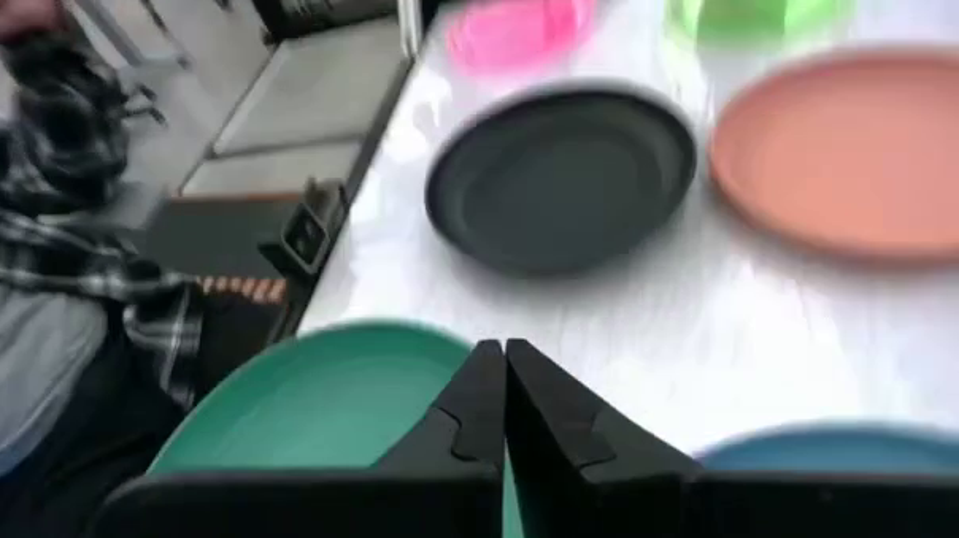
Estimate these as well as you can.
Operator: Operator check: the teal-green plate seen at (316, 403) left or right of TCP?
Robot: Relative to my fingers, the teal-green plate seen at (316, 403) is on my left.
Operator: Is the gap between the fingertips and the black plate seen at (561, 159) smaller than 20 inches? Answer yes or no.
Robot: yes
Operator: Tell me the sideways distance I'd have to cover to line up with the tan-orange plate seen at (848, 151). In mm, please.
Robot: Laterally, the tan-orange plate seen at (848, 151) lies away from the gripper tips by 250 millimeters to the right.
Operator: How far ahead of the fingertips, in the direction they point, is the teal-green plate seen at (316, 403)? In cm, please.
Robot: The forward distance from the fingertips along the gripper's pointing direction to the teal-green plate seen at (316, 403) is 20.1 centimeters.
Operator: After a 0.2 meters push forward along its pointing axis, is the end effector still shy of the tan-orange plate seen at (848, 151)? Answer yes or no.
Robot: yes
